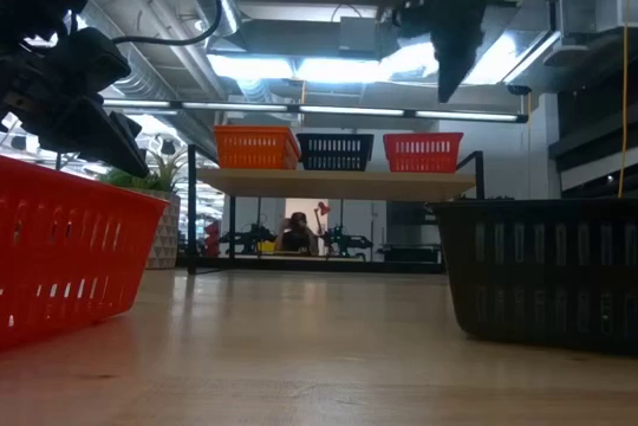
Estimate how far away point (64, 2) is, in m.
0.372
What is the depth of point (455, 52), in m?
0.510
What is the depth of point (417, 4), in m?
0.503
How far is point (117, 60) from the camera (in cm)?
38.0
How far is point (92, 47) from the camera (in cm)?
35.4
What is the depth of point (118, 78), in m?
0.415
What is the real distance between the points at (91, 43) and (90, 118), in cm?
7.0
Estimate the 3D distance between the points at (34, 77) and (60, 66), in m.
0.042
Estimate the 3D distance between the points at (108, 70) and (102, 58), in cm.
2.0
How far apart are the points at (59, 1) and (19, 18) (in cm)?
3.8
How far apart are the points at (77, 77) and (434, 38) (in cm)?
40.6
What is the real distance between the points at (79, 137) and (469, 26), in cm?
45.5
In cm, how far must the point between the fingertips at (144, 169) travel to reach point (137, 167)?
0.9
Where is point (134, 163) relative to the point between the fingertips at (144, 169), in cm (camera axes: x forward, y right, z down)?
-1.0, -0.5, -0.5
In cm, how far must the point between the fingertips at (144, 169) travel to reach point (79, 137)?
6.1
